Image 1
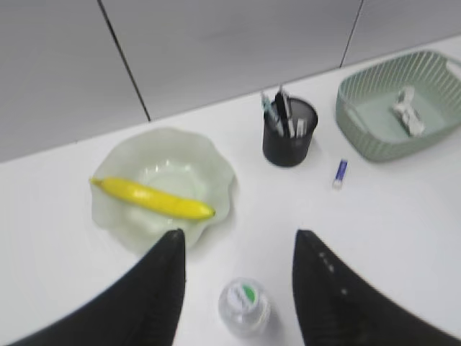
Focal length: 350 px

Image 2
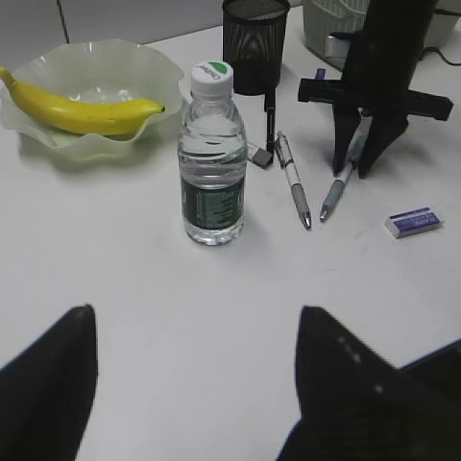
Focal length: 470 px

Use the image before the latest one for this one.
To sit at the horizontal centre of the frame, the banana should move right.
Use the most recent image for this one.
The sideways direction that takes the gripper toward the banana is left.
